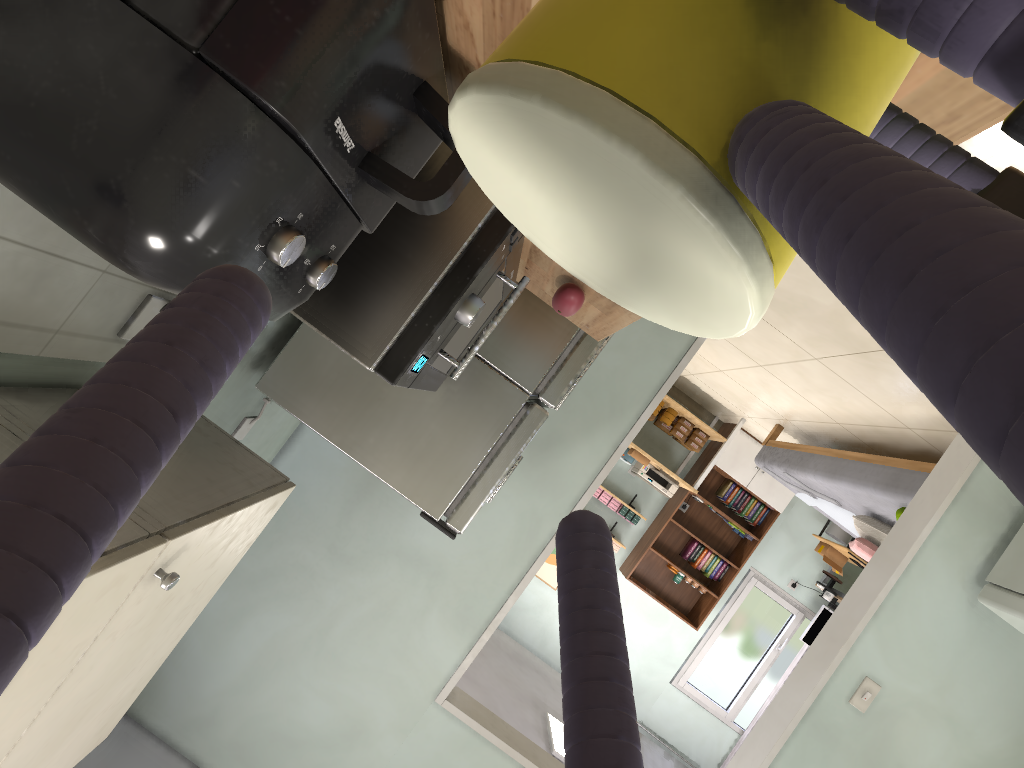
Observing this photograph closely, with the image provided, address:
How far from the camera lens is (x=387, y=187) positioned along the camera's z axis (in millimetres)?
472

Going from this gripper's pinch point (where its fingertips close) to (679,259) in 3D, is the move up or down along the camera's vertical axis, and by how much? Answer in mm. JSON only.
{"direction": "up", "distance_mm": 18}

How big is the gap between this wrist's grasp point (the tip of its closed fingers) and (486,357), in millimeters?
1210

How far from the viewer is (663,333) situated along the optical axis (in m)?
2.15

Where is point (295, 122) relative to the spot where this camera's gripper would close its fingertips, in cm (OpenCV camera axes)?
(-14.1, -15.8, 22.4)

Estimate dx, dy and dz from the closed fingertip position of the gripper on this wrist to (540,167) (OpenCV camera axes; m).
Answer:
(0.004, -0.040, -0.009)

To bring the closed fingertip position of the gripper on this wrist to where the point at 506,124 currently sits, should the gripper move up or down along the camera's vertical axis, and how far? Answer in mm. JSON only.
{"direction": "up", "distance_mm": 46}

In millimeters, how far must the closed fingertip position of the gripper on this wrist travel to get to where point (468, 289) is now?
552

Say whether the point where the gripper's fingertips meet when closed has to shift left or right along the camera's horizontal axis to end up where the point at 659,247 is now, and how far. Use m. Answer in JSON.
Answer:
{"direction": "right", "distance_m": 0.030}

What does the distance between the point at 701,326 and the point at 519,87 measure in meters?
0.08

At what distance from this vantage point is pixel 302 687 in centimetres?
206.8

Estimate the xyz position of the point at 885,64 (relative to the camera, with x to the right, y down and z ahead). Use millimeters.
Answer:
(79, -67, 120)

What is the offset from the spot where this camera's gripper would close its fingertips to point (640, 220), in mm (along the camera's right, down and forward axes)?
(25, -25, -19)

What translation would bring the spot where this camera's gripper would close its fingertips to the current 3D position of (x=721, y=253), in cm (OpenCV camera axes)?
(3.8, -1.6, -2.9)

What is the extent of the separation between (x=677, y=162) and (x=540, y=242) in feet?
0.28

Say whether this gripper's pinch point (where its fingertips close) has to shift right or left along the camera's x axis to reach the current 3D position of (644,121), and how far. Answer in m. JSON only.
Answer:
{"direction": "right", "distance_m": 0.021}

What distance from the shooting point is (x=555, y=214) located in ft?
0.50

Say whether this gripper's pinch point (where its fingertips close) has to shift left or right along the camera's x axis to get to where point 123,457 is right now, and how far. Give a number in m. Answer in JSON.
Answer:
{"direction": "left", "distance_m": 0.059}

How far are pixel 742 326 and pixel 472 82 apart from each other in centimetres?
8.3

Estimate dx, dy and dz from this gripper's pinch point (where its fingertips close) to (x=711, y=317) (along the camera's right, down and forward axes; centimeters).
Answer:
(4.8, -0.7, 0.4)
